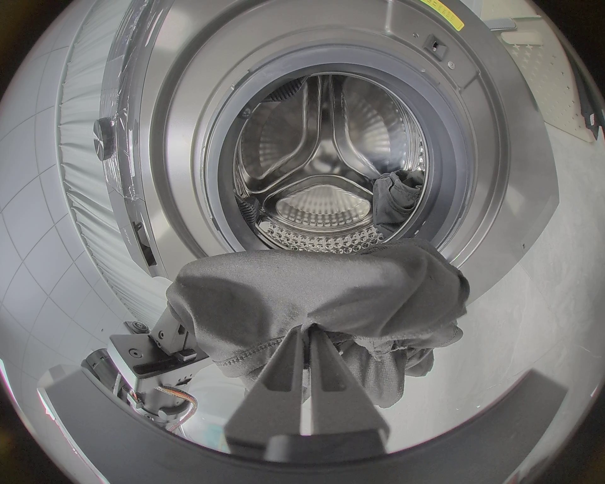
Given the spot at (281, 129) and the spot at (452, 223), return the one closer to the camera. The spot at (452, 223).
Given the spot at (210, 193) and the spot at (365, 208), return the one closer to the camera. The spot at (210, 193).
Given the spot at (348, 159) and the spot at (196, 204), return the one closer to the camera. The spot at (196, 204).
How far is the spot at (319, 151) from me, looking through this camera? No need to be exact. 38 centimetres.
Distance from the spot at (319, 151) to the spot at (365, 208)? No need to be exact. 21 centimetres.
